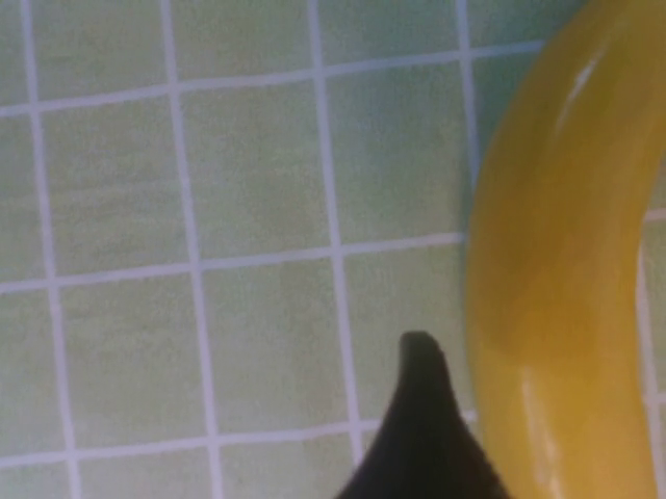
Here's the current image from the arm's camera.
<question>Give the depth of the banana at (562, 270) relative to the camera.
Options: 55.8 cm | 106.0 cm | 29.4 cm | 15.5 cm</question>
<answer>15.5 cm</answer>
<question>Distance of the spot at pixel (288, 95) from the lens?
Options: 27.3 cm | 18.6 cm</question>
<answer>18.6 cm</answer>
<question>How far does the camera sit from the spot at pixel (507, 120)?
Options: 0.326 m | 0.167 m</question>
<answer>0.167 m</answer>
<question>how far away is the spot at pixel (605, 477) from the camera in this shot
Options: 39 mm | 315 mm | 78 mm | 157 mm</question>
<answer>157 mm</answer>
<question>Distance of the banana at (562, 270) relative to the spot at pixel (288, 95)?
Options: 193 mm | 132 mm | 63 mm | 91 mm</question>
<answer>91 mm</answer>
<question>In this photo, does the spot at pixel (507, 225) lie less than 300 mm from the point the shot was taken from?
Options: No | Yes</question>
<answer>Yes</answer>
